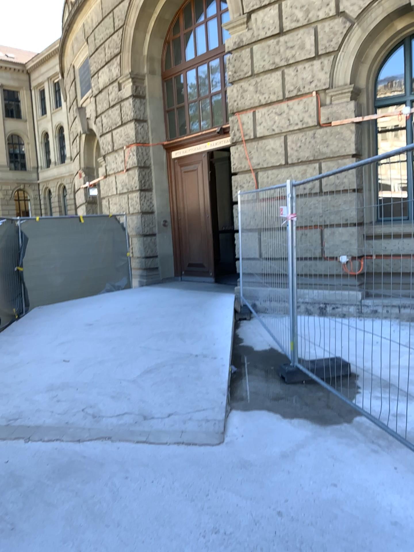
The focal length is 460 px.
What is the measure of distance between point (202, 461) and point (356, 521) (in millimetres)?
1059

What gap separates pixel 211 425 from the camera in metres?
3.57

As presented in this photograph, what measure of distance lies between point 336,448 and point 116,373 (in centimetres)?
244

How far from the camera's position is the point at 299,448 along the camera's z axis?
318 centimetres

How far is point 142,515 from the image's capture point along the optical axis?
247 centimetres

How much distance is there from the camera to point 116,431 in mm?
3547

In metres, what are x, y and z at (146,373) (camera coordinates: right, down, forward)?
(-0.63, 1.01, 4.74)

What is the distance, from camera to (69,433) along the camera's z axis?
3537 millimetres

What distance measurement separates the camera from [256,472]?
289 centimetres

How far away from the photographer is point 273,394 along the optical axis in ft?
13.9

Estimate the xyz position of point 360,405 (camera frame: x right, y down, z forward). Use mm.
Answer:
(1295, 1114, 3932)

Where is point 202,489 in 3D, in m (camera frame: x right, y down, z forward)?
(-0.03, 1.26, 2.71)

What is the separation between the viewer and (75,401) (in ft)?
13.5

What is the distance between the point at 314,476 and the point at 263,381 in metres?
1.74

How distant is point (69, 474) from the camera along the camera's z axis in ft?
9.65
